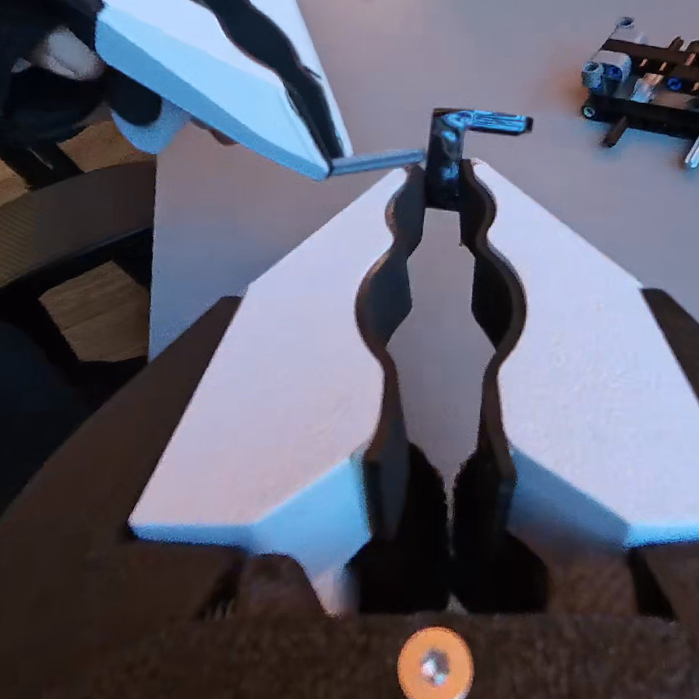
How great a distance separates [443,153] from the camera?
138 millimetres

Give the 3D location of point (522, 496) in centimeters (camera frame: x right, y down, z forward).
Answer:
(2.0, 1.5, 7.1)

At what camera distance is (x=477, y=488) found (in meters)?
0.180

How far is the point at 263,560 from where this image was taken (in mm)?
67

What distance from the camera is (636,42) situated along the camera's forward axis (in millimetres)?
220

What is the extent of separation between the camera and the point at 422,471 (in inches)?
7.54

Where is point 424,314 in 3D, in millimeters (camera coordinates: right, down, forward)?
(29, -14, 223)

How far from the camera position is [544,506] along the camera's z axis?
6.9 cm

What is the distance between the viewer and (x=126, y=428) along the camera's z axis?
0.082 m

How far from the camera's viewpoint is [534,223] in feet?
0.345

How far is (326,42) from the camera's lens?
1.148 feet
